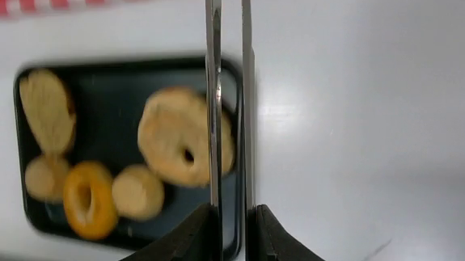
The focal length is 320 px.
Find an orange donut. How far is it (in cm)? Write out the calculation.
Pixel: (90, 212)
Edges: (83, 161), (95, 240)
Span in pixels = sqrt((95 - 83)^2 + (240 - 161)^2) = 80 px
True span: about 10.3 cm
Distance = focal length * true span / span in pixels = 320 * 10.3 / 80 = 41.2 cm
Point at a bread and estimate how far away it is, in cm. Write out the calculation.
Pixel: (46, 98)
Edges: (36, 70), (63, 152)
Span in pixels = sqrt((63 - 36)^2 + (152 - 70)^2) = 86 px
True span: about 11.4 cm
Distance = focal length * true span / span in pixels = 320 * 11.4 / 86 = 42.4 cm
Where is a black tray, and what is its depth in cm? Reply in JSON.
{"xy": [111, 92], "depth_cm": 40.7}
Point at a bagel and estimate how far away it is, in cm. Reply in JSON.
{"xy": [173, 127], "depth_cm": 32.6}
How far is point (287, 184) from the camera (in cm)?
34.4
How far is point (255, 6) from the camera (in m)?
0.329
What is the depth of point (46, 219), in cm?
47.6
